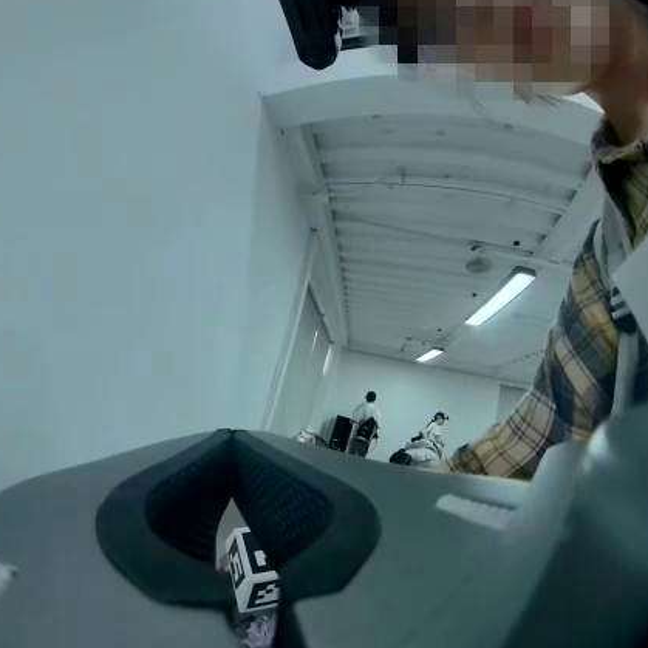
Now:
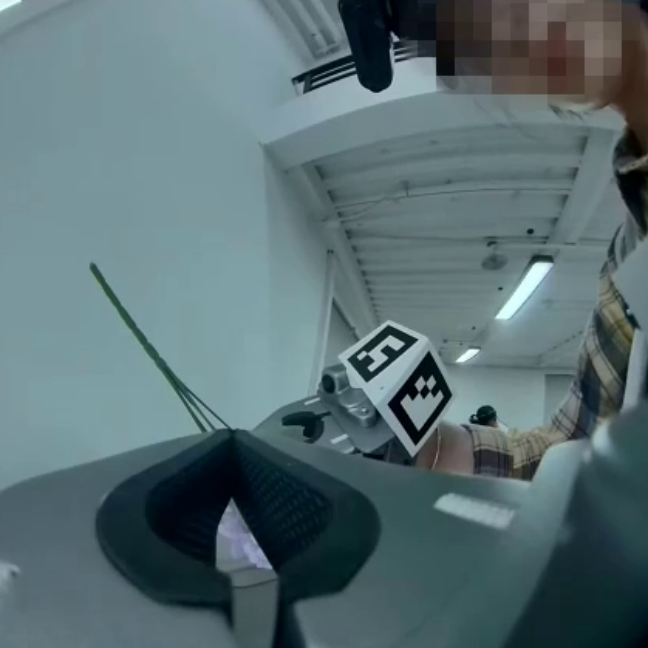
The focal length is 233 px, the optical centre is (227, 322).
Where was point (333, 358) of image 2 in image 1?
[299, 346]
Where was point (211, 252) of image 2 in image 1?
[187, 194]
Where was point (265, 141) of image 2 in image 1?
[264, 92]
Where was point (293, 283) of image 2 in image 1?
[273, 253]
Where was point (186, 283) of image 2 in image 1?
[152, 223]
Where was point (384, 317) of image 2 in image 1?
[354, 308]
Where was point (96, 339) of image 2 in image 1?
[22, 276]
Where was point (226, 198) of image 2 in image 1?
[213, 138]
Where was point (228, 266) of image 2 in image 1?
[205, 215]
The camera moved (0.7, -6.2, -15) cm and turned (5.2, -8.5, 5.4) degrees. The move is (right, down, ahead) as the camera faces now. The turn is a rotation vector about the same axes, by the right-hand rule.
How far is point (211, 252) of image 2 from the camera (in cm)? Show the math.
Same point in image 1: (187, 194)
Lens distortion: too large to triangulate
Estimated depth ≈ 85.7 cm
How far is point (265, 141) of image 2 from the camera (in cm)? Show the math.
Same point in image 1: (264, 92)
Lens distortion: too large to triangulate
Estimated depth ≈ 106.7 cm
